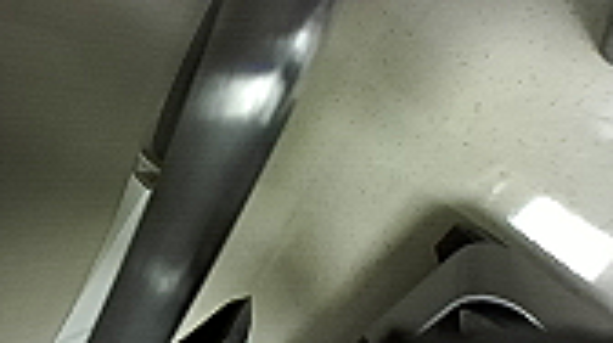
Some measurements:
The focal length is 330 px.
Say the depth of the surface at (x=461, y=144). About 574 mm
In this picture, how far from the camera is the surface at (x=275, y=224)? About 766 mm
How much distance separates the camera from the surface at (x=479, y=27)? About 570 mm
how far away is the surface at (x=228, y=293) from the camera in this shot About 841 mm
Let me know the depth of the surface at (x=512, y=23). About 546 mm
